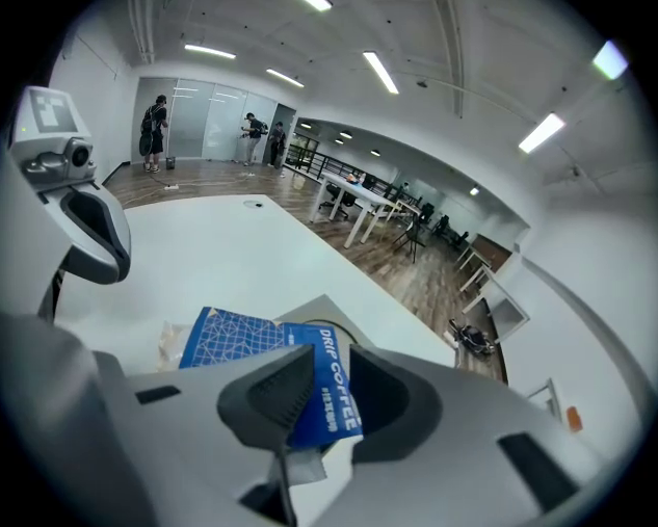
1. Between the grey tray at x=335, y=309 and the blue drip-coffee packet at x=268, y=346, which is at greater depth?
The grey tray.
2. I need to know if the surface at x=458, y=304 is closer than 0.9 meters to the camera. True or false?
False.
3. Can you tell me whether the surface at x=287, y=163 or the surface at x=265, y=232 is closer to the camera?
The surface at x=265, y=232.
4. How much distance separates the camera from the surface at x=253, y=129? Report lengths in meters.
3.66 meters.
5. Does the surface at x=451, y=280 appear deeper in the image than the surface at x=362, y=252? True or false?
True.
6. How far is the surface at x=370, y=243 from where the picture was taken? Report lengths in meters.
2.52 meters.
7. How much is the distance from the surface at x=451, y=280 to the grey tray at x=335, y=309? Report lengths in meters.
3.79 meters.
